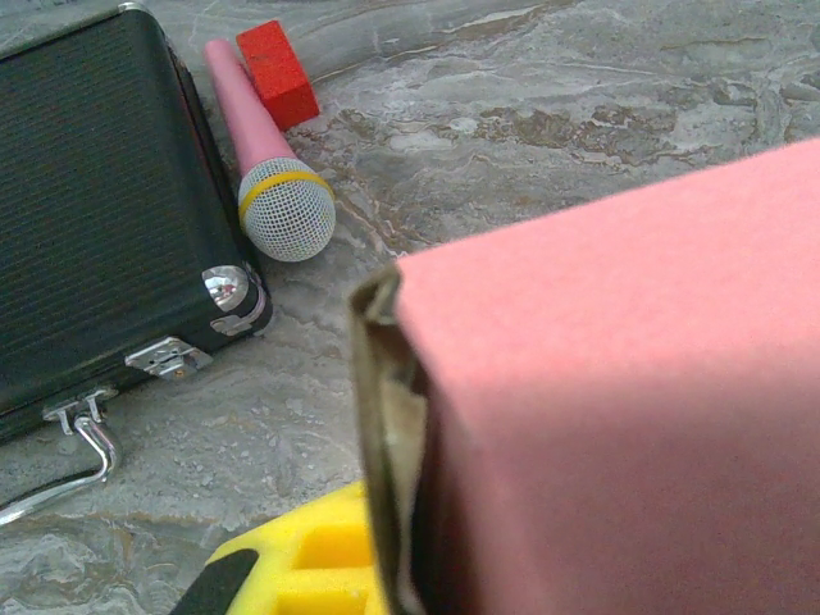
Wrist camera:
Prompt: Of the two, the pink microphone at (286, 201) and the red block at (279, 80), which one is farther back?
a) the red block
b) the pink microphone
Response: a)

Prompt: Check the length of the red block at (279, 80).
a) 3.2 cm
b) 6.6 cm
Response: b)

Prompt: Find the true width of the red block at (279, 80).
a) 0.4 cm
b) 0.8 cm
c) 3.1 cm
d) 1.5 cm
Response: c)

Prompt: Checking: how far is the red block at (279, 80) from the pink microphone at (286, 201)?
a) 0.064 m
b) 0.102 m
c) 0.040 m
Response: b)

